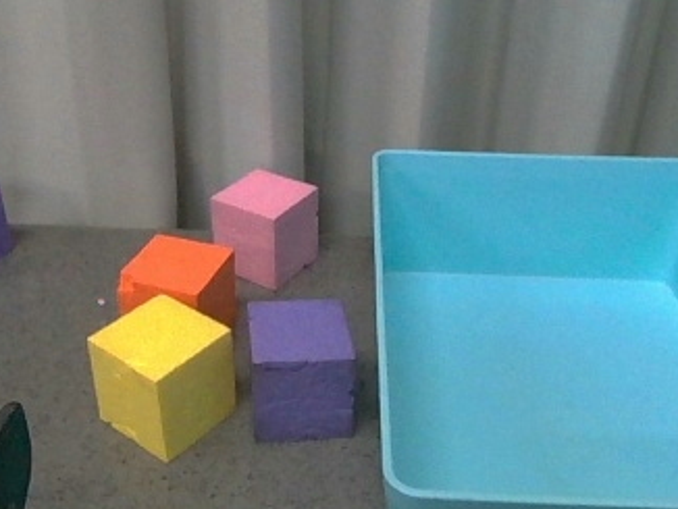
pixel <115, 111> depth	0.648 m.
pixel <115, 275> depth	0.636 m.
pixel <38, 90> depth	0.654 m.
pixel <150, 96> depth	0.657 m.
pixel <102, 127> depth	0.655 m.
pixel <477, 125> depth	0.714 m.
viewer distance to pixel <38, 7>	0.612 m.
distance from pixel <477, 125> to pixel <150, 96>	0.275 m.
